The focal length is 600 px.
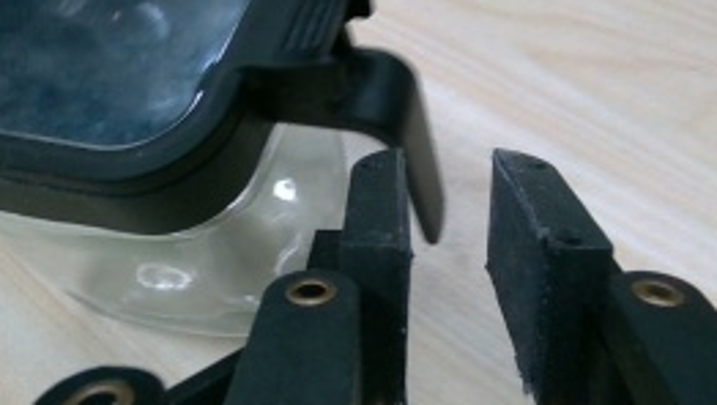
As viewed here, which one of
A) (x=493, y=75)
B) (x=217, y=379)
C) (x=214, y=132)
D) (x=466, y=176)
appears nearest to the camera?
(x=217, y=379)

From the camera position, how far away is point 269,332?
2.57 inches

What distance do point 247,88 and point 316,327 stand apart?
2.15 inches

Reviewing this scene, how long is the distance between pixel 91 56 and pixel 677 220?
0.525 feet

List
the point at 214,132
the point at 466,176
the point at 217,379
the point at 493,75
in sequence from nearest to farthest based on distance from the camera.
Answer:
1. the point at 217,379
2. the point at 214,132
3. the point at 466,176
4. the point at 493,75

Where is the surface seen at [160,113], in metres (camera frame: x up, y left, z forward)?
(0.015, 0.033, 0.101)

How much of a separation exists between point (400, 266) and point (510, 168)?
2.9cm

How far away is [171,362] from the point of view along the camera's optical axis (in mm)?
169

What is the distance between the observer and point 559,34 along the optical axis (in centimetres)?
21.4

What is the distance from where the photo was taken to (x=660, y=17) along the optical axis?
0.213 m

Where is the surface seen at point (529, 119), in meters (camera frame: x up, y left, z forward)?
(0.028, -0.058, 0.197)

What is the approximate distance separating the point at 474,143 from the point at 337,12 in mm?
97

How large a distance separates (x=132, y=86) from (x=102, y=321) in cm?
9.6

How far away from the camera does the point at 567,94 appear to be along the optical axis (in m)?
0.200

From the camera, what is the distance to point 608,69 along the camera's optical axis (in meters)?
0.203

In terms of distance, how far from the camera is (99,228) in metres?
0.112

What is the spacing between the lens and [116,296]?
167 millimetres

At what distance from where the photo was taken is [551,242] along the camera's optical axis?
0.073m

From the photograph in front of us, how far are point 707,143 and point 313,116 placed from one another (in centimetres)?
14.6

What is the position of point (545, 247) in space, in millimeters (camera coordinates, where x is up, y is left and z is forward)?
(-6, -23, 73)

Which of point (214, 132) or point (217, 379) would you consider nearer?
point (217, 379)

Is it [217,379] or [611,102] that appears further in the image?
[611,102]

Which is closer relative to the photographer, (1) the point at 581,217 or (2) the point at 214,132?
(1) the point at 581,217
